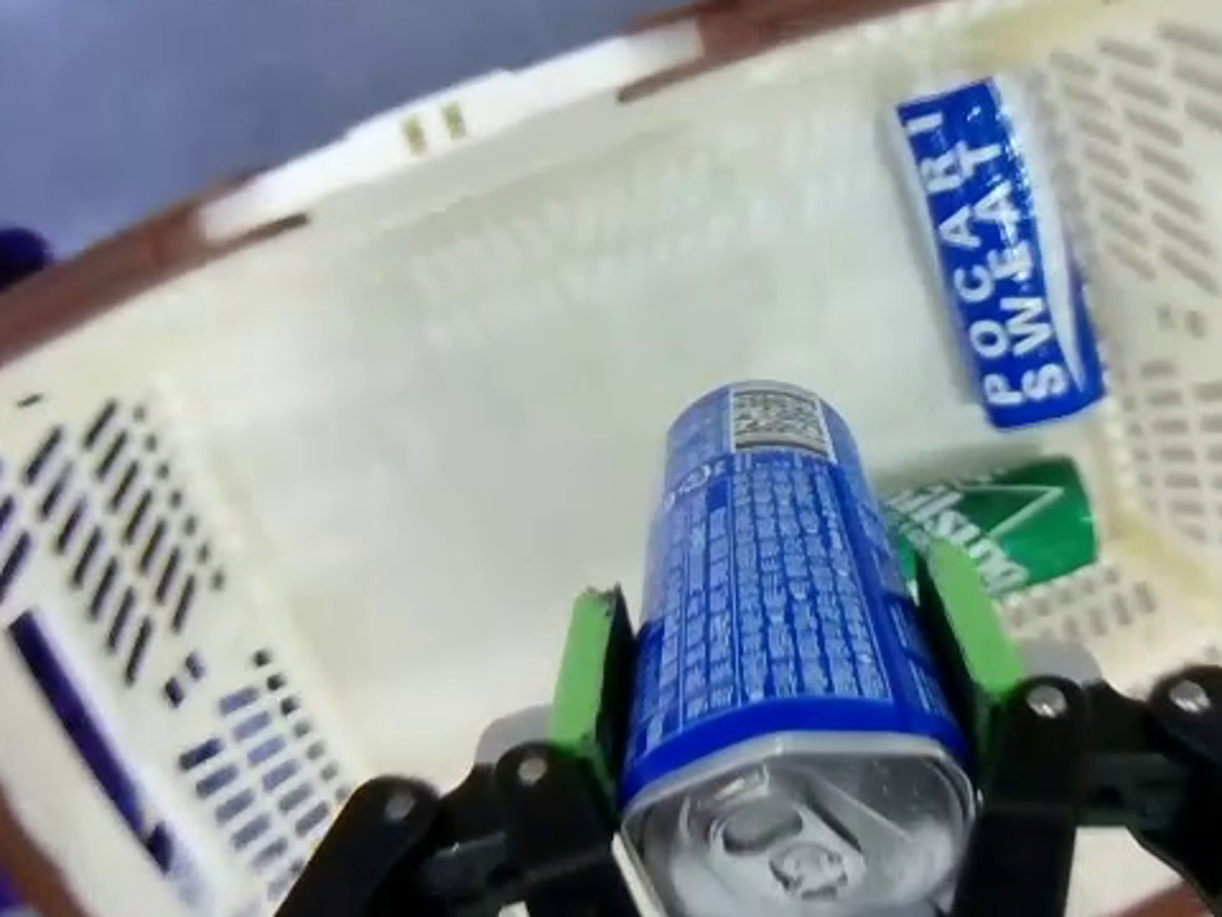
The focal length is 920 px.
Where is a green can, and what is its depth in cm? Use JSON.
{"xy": [1022, 520], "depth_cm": 33.5}
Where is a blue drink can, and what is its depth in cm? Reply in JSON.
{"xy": [795, 783], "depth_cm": 9.5}
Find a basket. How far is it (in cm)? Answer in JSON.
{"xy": [286, 464], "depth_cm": 34.5}
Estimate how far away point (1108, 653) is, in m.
0.31
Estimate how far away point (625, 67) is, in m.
0.15
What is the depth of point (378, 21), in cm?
90.2
